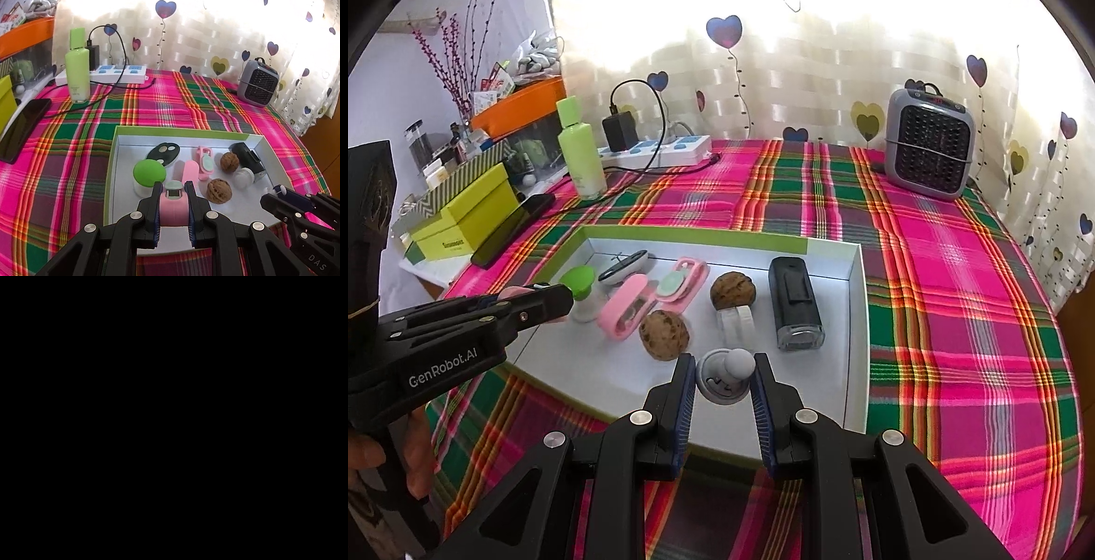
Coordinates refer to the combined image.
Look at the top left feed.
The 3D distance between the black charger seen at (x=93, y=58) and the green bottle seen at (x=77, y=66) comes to 11.8 centimetres.
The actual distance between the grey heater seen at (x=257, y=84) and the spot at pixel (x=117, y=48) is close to 45.3 centimetres.
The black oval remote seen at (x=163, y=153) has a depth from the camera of 18.2 centimetres.
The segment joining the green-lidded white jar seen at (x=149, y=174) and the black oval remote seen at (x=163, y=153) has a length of 4.3 centimetres.
